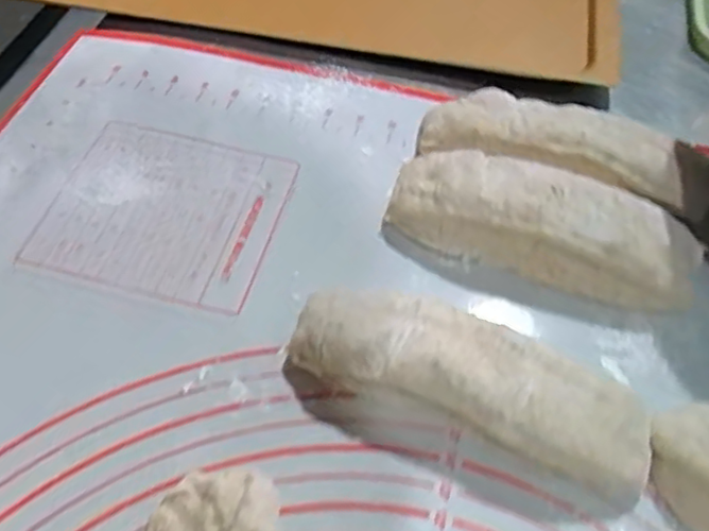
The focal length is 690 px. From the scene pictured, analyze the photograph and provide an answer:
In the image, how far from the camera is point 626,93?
18.38 inches

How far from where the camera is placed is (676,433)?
0.948ft

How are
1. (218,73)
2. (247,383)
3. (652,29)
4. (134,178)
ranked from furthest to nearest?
1. (652,29)
2. (218,73)
3. (134,178)
4. (247,383)

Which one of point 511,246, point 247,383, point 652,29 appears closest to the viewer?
point 247,383

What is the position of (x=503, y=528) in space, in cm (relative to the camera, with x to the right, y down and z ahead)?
(6.1, 10.7, 28.3)

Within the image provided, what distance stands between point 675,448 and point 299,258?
0.192 metres

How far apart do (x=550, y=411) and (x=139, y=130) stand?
0.279 m

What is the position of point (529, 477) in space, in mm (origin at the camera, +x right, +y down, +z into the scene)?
(74, 89, 293)

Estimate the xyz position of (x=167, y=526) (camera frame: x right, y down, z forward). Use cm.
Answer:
(-7.3, 10.2, 27.1)

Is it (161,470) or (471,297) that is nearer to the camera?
(161,470)

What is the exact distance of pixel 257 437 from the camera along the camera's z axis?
11.80 inches

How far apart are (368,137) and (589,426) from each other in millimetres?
216

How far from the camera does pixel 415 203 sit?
1.176ft

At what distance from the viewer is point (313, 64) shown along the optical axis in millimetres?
454

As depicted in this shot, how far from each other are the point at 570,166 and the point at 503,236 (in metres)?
0.057

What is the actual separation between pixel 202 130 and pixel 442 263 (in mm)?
165

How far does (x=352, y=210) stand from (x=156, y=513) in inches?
7.30

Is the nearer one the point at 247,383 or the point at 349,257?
the point at 247,383

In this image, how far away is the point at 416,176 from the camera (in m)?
0.365

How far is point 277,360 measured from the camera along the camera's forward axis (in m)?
0.321

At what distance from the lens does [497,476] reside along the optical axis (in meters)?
0.295

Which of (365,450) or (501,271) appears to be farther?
(501,271)

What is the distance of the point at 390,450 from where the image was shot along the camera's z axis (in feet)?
0.983
